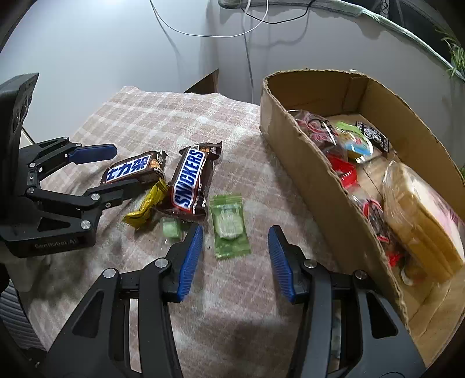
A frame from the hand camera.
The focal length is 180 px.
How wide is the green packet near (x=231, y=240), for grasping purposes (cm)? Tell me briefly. About 2.2 centimeters, judging by the image.
